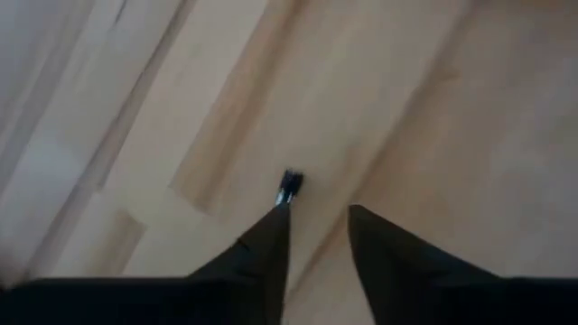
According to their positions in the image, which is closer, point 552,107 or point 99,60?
point 552,107

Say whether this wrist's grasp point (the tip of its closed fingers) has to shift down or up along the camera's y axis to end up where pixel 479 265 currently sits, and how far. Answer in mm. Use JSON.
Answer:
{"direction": "down", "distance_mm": 29}

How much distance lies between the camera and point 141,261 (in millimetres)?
181

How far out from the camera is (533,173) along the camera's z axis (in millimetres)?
136

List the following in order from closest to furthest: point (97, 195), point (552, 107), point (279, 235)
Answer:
point (279, 235) → point (552, 107) → point (97, 195)

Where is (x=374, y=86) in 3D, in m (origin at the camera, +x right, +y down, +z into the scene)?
(0.044, -0.042, 0.153)

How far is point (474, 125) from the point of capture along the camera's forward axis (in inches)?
5.59

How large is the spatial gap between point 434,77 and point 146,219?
18.4cm

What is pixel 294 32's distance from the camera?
164 mm

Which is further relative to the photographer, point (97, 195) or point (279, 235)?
point (97, 195)

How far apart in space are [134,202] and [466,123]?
0.639ft

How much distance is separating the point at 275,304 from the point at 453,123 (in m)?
0.124

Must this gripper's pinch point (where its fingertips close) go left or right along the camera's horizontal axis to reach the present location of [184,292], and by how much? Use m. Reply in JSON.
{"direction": "left", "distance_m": 0.023}

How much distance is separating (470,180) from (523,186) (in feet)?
0.074

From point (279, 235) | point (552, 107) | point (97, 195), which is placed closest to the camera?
point (279, 235)

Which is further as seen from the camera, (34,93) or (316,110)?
(34,93)

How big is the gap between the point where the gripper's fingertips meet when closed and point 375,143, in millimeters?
62

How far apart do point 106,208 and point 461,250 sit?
0.685 ft

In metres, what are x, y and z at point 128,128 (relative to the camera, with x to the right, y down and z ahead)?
(-0.104, -0.024, 0.187)

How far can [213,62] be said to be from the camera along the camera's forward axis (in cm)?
17.5

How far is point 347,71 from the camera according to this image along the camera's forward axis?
0.157m

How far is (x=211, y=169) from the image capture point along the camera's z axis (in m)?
0.172

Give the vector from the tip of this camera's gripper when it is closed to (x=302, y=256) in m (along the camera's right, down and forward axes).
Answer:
(-0.004, 0.030, 0.049)

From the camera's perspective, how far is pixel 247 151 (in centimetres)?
16.8

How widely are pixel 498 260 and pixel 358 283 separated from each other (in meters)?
0.067

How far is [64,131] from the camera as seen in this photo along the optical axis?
0.651 feet

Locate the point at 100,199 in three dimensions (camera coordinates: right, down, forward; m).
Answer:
(-0.124, 0.023, 0.189)
